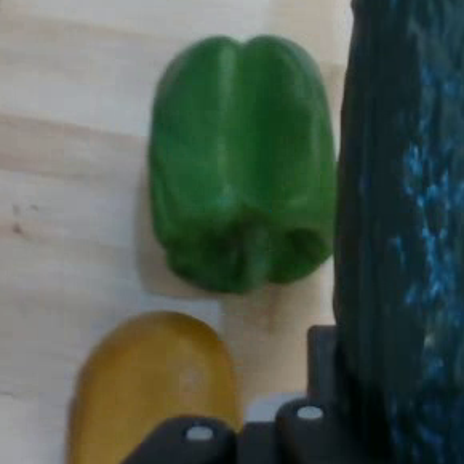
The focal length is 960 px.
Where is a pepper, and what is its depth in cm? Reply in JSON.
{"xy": [240, 160], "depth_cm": 31.1}
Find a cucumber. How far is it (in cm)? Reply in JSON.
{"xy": [432, 244], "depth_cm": 14.4}
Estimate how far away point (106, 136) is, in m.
0.389
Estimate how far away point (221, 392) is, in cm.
30.1
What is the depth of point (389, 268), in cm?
14.5
